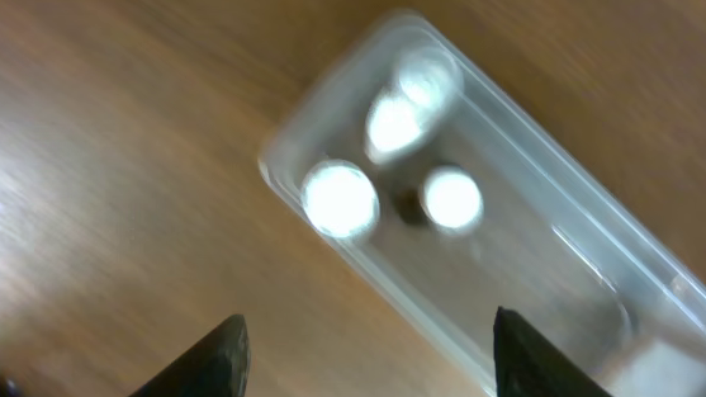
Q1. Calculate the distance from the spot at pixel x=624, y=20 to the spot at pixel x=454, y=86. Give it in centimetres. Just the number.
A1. 25.2

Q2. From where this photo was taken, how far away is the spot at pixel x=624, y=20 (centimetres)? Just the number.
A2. 33.7

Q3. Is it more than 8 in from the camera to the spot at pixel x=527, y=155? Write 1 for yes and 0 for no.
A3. 1

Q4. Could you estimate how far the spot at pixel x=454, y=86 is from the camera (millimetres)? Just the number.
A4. 190

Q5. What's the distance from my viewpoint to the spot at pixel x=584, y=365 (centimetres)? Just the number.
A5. 34.0

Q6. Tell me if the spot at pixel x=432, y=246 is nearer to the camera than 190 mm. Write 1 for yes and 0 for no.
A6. 0

